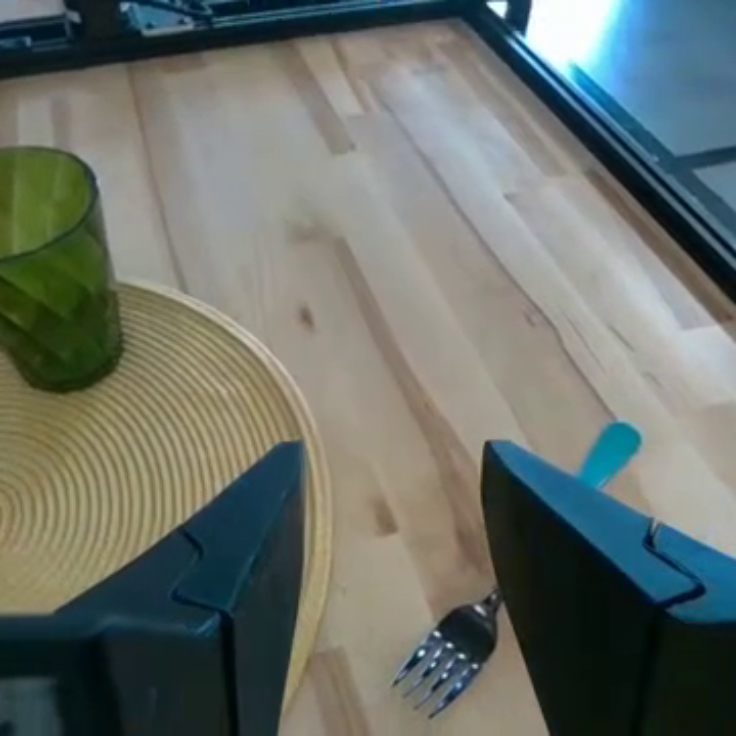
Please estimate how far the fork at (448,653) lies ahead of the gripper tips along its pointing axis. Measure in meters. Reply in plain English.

Something like 0.138 m.

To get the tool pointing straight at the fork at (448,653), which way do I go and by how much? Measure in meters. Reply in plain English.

Translate 0.036 m to the right and 0.171 m down.

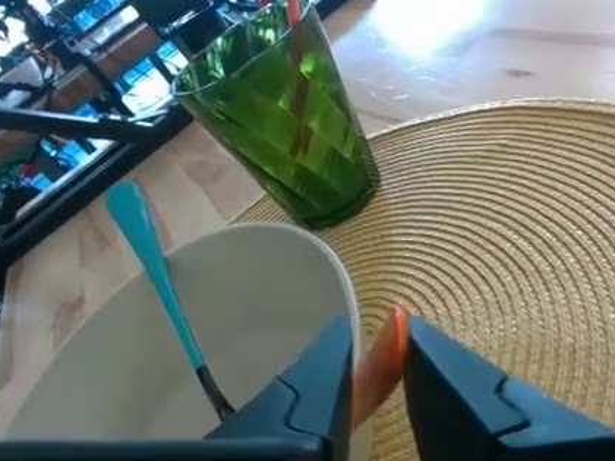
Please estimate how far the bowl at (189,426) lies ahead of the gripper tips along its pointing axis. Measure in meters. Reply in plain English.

Something like 0.100 m.

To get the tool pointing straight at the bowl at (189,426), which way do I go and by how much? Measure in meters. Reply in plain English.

Translate 0.087 m to the left and 0.108 m down.

